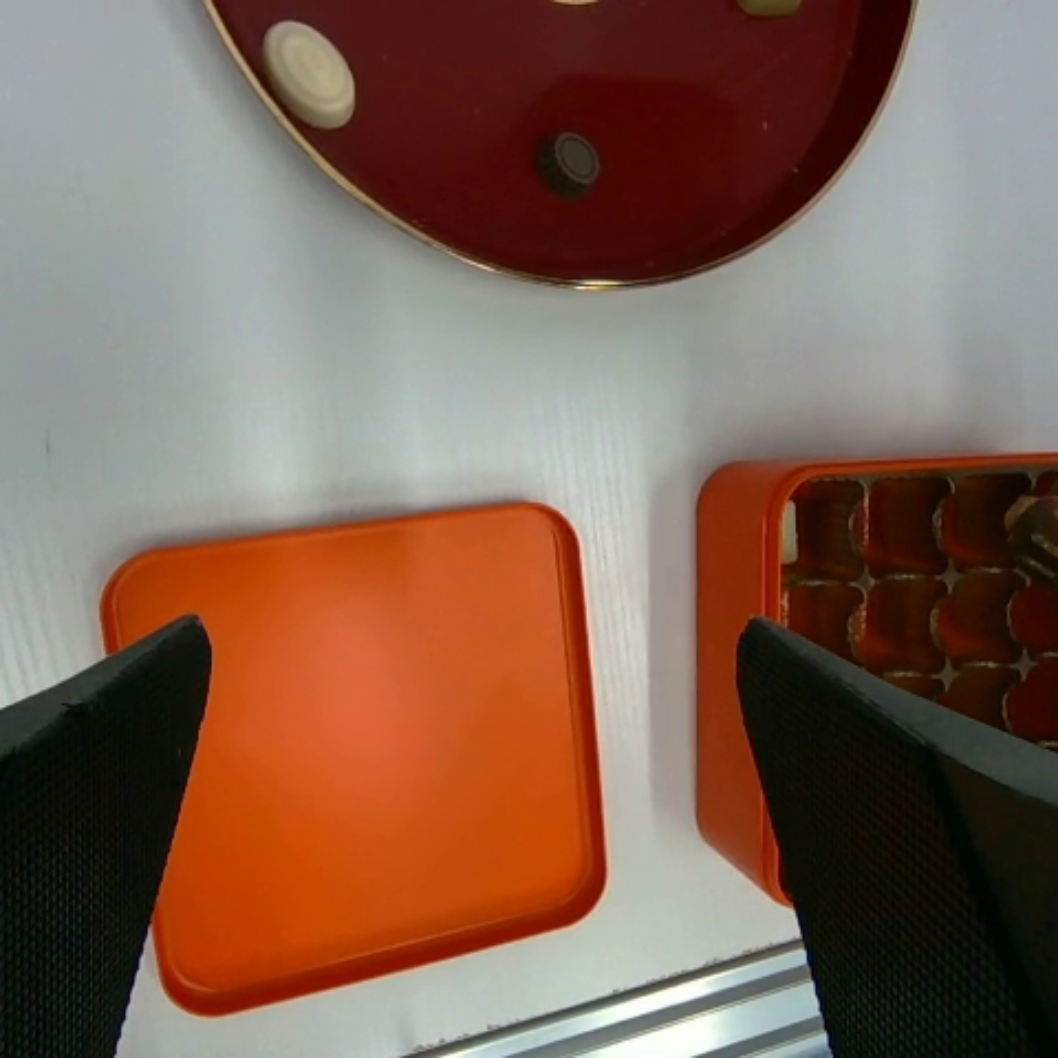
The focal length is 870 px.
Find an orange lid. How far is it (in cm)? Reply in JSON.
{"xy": [393, 805], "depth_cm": 35.5}
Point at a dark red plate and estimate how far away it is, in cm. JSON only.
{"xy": [721, 115], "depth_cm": 36.2}
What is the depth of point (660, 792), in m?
0.391
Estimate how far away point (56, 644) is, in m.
0.312
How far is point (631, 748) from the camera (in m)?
0.384
